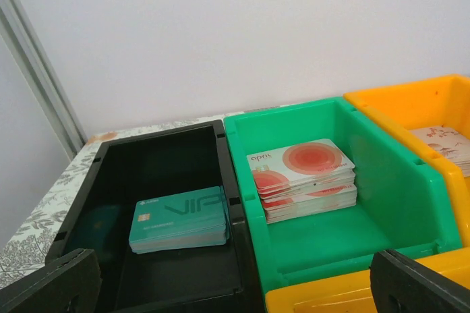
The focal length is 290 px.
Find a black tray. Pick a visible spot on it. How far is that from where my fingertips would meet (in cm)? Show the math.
Where the fingertips would meet: at (235, 266), depth ~ 9.5 cm
Black tray: at (189, 285), depth ~ 22.6 cm
Ahead = object depth - fingertip depth = 22.6 - 9.5 = 13.1 cm
Right of the fingertips ~ -3.3 cm
Down from the fingertips ~ 6.2 cm
Straight-line distance = sqrt(ahead**2 + right**2 + down**2) = sqrt(13.1**2 + (-3.3)**2 + 6.2**2) = 14.9 cm
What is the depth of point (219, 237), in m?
0.251
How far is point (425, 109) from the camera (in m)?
0.297
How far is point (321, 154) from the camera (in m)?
0.276
